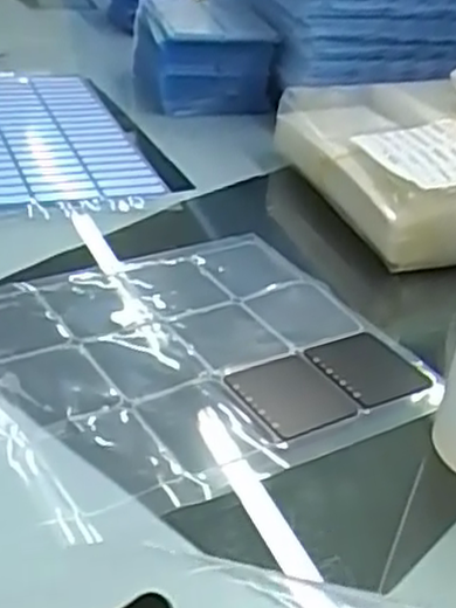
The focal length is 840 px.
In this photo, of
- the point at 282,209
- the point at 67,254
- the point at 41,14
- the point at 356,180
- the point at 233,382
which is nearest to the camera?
the point at 233,382

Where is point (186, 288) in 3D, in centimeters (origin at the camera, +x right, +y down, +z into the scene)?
(-2.5, -0.9, 51.8)

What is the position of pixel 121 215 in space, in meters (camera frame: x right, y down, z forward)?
(-0.073, -0.060, 0.580)

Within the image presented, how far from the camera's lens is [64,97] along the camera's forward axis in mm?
771

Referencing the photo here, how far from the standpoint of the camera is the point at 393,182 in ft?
1.814

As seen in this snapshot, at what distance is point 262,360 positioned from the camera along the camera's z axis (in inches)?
18.13

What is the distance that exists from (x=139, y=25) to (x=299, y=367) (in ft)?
1.652

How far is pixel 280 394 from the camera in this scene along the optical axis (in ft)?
1.436

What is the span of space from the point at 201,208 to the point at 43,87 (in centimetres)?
18.7

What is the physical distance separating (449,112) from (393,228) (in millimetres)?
139

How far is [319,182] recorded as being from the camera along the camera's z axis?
25.50 inches

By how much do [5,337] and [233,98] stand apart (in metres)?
0.397

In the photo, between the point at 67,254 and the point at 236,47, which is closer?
the point at 67,254

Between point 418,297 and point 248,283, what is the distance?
11.7 cm

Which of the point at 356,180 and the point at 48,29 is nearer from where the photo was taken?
the point at 356,180

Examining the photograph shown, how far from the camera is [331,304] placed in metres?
0.503

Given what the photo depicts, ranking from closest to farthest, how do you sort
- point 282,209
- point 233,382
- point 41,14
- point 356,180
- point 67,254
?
1. point 233,382
2. point 67,254
3. point 356,180
4. point 282,209
5. point 41,14

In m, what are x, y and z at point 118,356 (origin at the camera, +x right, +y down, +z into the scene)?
(-0.060, 0.029, 0.463)

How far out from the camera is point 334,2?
68.4 cm

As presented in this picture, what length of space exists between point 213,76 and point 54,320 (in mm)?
373

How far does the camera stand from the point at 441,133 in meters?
0.605

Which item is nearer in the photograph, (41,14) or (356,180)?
(356,180)

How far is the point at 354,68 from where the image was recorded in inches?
28.46
